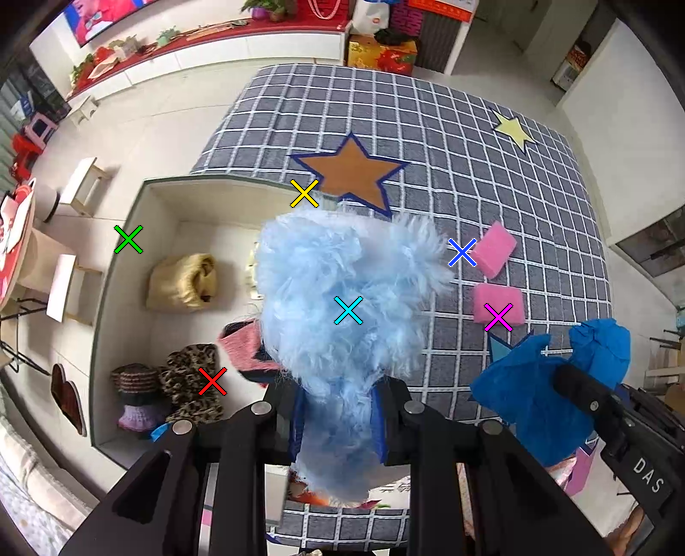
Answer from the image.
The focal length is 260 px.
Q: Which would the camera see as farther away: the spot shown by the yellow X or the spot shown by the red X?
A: spot shown by the red X
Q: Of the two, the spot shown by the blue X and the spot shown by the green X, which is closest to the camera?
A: spot shown by the green X
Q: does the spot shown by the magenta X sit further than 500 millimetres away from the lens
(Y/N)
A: N
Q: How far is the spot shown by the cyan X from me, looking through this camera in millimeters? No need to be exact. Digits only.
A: 85
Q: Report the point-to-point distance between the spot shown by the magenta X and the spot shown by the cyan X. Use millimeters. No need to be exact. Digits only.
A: 262
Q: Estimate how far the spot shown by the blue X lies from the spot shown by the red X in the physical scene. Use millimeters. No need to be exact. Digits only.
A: 335
